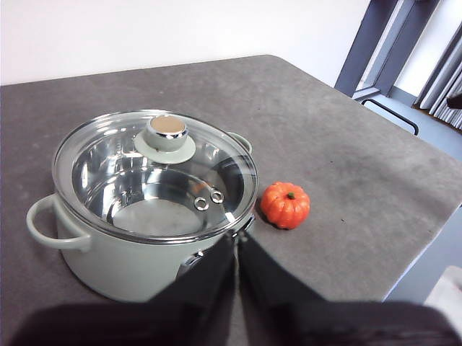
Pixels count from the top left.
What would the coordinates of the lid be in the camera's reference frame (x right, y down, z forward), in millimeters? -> (-121, 6, 497)
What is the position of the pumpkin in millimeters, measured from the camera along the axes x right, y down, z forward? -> (81, 51, 529)
